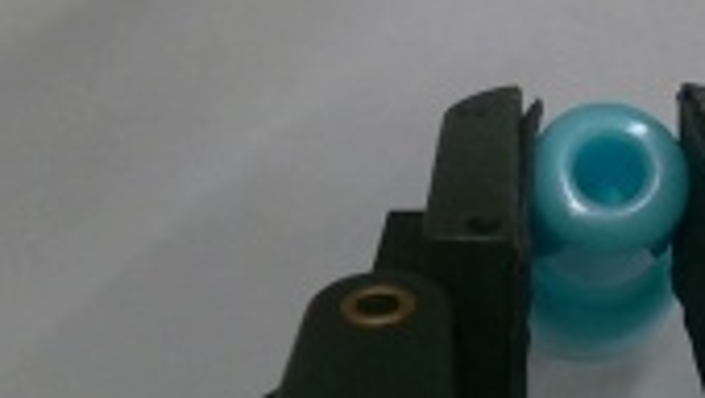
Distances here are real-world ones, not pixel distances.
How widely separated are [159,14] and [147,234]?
4.0cm

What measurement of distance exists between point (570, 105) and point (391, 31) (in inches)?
1.34

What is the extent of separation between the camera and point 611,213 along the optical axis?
8.7 centimetres

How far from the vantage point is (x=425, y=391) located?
0.062 metres

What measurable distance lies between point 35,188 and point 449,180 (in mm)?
85

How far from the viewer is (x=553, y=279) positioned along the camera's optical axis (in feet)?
0.312

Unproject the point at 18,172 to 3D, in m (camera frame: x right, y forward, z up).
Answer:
(-0.050, 0.148, 0.005)

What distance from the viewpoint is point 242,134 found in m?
0.150

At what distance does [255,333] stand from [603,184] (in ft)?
0.214

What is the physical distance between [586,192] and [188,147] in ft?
0.258

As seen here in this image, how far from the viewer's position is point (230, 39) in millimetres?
158

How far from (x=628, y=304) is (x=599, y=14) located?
0.259 feet

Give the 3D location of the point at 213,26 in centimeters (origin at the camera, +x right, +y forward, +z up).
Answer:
(-2.3, 15.9, 3.0)

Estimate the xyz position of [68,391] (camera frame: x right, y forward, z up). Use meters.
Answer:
(-0.038, 0.134, -0.026)

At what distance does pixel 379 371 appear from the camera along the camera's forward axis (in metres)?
0.065

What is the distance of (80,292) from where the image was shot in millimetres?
140

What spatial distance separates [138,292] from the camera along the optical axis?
0.459 feet

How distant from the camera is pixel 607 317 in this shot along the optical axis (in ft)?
0.316
